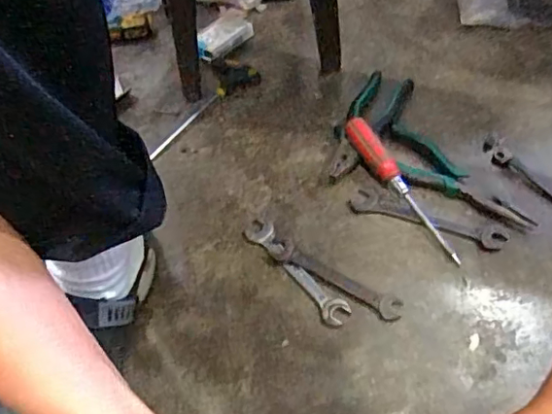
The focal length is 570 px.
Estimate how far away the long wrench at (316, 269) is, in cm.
56.5
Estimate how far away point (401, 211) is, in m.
0.588
